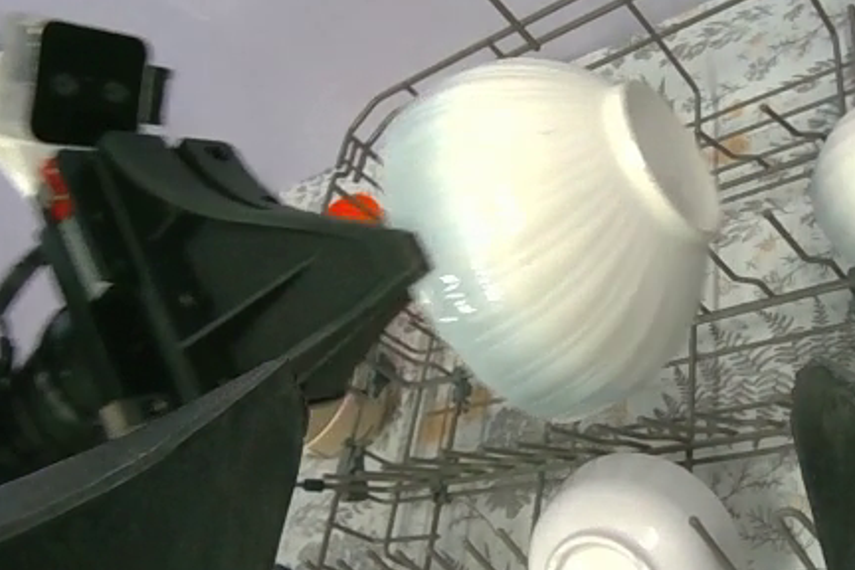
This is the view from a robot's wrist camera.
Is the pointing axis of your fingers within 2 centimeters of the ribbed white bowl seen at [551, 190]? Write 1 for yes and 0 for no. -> 0
